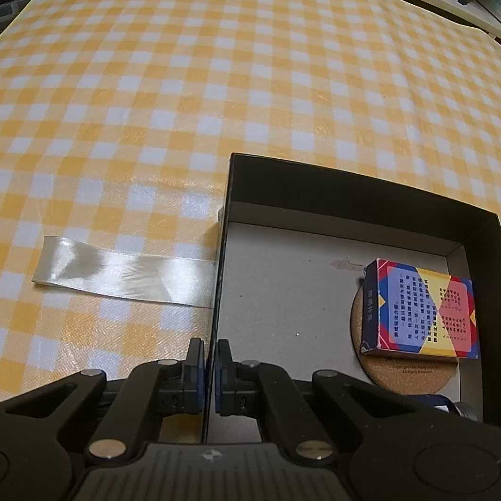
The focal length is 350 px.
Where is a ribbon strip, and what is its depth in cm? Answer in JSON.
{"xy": [127, 271], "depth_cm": 22.0}
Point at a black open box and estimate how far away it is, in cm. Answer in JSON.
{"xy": [353, 185], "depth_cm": 18.9}
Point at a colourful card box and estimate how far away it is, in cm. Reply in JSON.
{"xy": [420, 310], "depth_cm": 19.3}
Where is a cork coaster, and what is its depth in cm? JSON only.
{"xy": [406, 369], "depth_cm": 19.5}
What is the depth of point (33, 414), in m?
0.07
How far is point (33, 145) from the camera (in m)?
0.25
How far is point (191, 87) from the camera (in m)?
0.28
